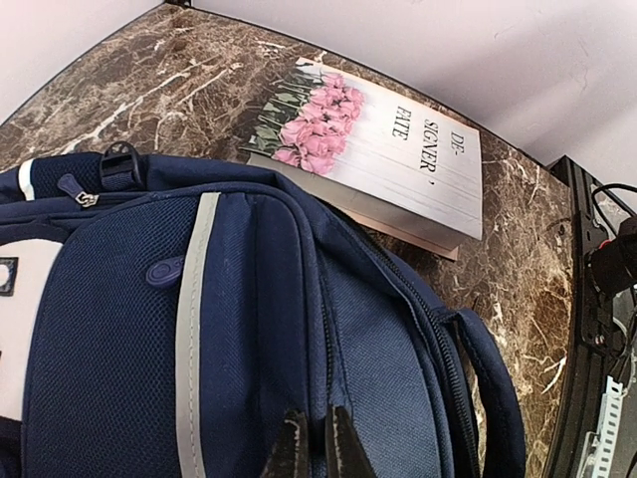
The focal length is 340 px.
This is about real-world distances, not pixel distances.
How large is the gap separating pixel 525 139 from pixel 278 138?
424 mm

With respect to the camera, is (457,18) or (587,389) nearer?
(587,389)

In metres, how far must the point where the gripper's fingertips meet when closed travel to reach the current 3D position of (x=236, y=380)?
0.038

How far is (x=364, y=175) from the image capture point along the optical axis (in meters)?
0.274

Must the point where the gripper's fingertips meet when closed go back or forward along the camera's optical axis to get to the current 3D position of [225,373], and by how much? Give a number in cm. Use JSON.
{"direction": "forward", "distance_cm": 2.5}

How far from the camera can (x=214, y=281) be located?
13.3 centimetres

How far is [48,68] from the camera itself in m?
0.333

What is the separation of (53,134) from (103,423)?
1.084ft

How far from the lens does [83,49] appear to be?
373 millimetres

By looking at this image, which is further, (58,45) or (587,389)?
(58,45)

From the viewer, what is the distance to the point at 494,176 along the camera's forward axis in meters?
0.372

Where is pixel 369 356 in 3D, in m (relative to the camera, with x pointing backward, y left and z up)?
(-0.124, -0.023, -0.044)

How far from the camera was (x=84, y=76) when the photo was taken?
336mm

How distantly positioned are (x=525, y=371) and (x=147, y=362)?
1.040ft

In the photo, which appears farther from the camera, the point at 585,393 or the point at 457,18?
the point at 457,18

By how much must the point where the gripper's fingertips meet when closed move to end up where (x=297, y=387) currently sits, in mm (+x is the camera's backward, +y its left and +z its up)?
(-4, 6, 10)

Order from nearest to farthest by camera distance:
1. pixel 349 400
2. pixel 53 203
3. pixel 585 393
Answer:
pixel 349 400 < pixel 53 203 < pixel 585 393

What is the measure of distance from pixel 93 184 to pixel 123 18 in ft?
1.394

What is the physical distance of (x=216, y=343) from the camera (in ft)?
0.401

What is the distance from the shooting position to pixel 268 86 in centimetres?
36.9

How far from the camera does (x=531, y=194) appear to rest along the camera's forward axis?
0.374 metres

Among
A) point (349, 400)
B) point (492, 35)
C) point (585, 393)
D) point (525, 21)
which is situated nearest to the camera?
point (349, 400)

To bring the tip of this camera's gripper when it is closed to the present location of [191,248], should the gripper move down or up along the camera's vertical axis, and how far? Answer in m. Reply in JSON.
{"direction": "up", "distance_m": 0.050}

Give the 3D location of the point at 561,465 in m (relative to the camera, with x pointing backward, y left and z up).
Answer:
(-0.223, -0.252, -0.225)

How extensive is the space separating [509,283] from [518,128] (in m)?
0.293

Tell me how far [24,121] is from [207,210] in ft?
1.148

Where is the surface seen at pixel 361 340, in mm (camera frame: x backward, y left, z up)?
(-127, -20, -38)
